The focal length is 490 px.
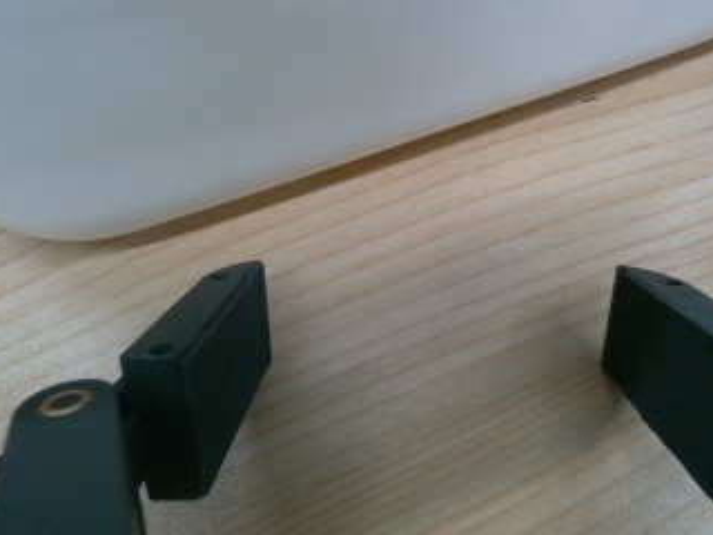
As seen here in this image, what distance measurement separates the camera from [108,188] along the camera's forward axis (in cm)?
10.1

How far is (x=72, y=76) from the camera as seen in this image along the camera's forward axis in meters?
0.078

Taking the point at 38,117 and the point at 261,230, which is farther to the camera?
the point at 261,230

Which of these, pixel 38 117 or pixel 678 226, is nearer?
pixel 38 117

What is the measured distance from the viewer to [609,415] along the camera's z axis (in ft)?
0.317

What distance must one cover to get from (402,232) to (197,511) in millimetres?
74

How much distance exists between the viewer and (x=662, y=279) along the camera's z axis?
78 millimetres

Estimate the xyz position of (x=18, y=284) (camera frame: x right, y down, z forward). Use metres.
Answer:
(-0.080, 0.004, 0.121)

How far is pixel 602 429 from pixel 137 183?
0.355ft

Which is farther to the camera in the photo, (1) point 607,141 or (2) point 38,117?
(1) point 607,141

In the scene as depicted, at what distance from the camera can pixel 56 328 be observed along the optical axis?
114mm

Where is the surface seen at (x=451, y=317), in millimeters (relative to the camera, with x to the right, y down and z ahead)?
(22, 11, 109)

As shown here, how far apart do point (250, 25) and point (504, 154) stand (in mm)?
77

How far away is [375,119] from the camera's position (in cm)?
11.1

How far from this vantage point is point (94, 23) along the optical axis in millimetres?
73

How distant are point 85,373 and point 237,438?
3.8 centimetres

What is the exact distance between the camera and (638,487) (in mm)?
90

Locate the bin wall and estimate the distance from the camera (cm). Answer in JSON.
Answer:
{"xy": [255, 101], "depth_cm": 9.5}
